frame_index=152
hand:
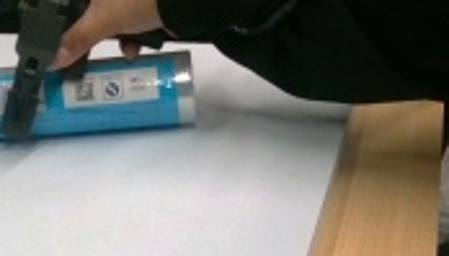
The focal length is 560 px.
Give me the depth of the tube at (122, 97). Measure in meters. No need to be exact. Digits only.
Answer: 0.43
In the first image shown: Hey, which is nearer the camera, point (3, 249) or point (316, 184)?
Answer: point (3, 249)
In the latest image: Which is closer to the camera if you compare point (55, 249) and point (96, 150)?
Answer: point (55, 249)
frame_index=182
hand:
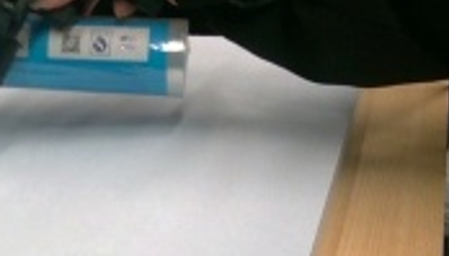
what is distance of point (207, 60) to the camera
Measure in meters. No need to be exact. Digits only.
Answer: 0.58
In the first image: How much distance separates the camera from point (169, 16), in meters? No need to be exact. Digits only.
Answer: 0.40
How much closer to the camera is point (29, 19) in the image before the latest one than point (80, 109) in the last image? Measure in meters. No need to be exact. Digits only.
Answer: 0.11
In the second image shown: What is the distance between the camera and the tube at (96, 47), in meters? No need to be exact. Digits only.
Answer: 0.40
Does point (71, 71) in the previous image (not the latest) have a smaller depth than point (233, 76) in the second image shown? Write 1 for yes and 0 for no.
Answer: 1
